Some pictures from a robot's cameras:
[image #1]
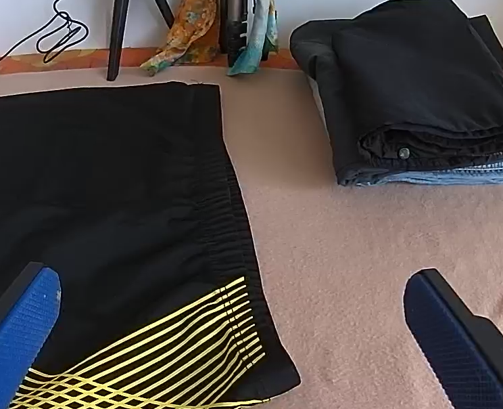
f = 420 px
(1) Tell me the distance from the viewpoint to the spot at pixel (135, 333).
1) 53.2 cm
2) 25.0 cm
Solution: 2
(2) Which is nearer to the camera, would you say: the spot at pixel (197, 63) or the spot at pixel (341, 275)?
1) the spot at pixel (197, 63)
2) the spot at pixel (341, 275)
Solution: 2
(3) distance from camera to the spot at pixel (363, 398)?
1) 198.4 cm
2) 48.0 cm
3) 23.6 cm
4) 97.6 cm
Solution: 3
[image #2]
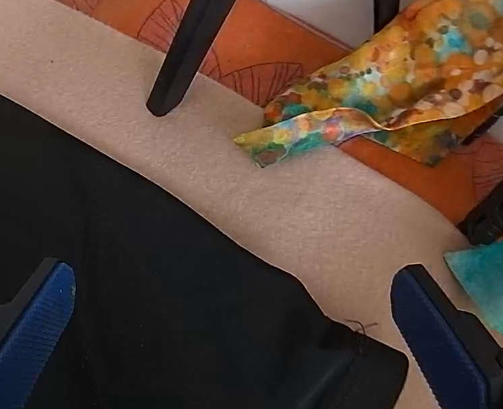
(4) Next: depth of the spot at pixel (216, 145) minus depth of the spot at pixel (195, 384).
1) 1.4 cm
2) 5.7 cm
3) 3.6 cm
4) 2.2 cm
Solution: 2
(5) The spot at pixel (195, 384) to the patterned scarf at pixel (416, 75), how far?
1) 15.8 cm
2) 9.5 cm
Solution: 1
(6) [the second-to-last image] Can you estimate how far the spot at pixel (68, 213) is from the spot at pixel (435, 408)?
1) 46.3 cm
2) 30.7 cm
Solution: 2
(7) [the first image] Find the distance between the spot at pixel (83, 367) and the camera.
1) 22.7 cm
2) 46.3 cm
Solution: 1
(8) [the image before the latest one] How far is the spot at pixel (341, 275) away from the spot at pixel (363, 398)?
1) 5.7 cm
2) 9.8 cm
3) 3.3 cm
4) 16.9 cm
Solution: 2
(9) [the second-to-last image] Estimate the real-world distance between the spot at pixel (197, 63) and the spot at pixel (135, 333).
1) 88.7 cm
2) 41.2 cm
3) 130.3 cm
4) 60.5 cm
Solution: 2
